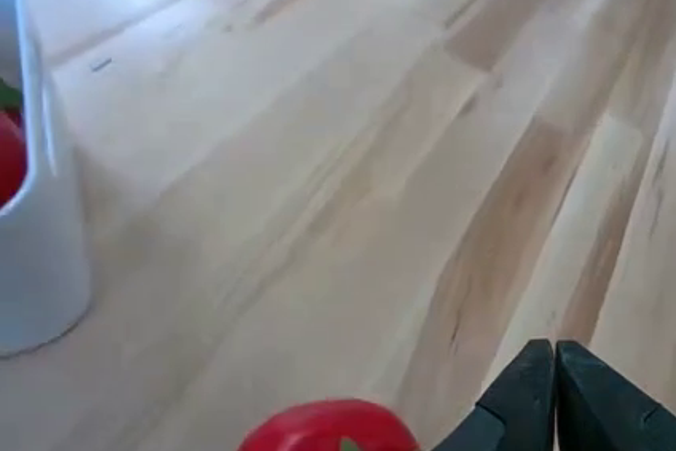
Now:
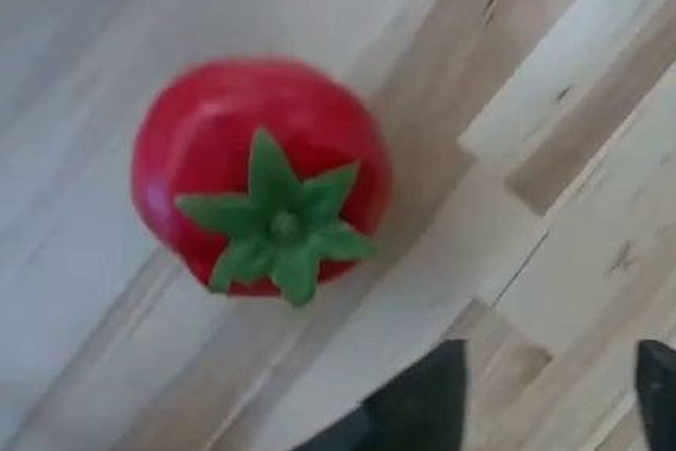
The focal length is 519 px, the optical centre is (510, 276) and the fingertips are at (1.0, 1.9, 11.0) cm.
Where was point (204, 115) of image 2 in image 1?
[295, 440]
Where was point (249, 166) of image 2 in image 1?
out of view
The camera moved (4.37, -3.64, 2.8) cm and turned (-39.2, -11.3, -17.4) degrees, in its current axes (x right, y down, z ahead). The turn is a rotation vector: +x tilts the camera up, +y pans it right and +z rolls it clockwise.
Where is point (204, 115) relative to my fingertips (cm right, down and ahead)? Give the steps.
Same point in image 1: (295, 440)
Lens distortion: small
With the camera's turn undone = (295, 440) rotated by (39.2, 11.3, 17.4) degrees = (417, 17)
Shift in x = 417 - 204 = 213 px
Pixels from centre = 417 - 510 = -93 px
Depth = (focal length · move right - pixels from centre · move ahead) / shift = (519 · 4.37 - (-93) · 2.8) / 213 = (2268.03 - (-260.4)) / 213 = 2528.43 / 213 = 11.9 cm
Right of the camera = (x - centre x) · depth / focal length = (204 - 510) · 11.9 / 519 = -7.0 cm
Down from the camera = (y - centre y) · depth / focal length = (115 - 276) · 11.9 / 519 = -3.7 cm
Offset = (right, down, depth) - fingertips = (-7.0, -3.7, 11.9) - (1.0, 1.9, 11.0) = (-8.0, -5.6, 0.9) cm
Between the fingers? no
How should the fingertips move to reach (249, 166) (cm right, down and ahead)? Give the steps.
Same point in image 1: out of view, so can't triangulate
Depth by eye ≈ 12.2 cm
Right of the camera = (x - centre x) · depth / focal length = (249 - 510) · 12.2 / 519 = -6.1 cm
Down from the camera = (y - centre y) · depth / focal length = (166 - 276) · 12.2 / 519 = -2.6 cm
Offset = (right, down, depth) - fingertips = (-6.1, -2.6, 12.2) - (1.0, 1.9, 11.0) = (-7.1, -4.5, 1.2) cm
Between the fingers? no
